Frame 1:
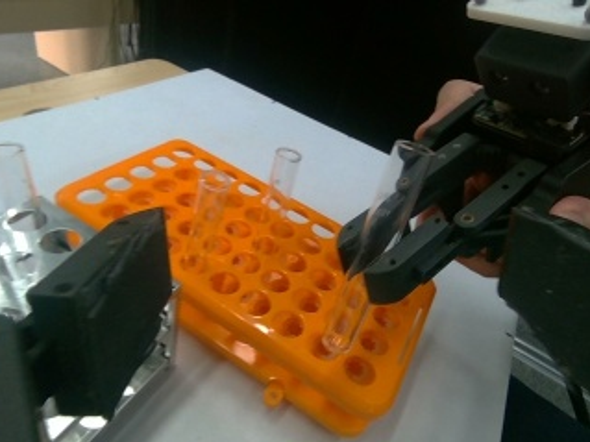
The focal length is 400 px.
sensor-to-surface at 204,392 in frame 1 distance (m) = 0.23
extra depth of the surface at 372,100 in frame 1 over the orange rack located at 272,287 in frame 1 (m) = 0.89
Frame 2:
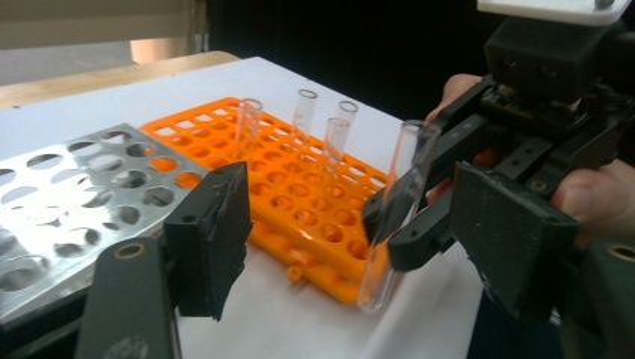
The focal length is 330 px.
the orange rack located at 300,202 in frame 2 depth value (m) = 0.25
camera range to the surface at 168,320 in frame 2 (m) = 0.05
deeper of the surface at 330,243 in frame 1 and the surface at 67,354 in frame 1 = surface at 330,243 in frame 1
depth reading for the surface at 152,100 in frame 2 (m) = 0.42
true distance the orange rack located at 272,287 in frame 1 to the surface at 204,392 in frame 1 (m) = 0.07
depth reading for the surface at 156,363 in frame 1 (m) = 0.22
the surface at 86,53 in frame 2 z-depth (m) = 2.09
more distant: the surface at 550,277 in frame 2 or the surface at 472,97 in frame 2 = surface at 472,97 in frame 2
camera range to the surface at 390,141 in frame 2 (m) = 0.47
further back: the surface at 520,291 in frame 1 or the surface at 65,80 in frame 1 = surface at 65,80 in frame 1
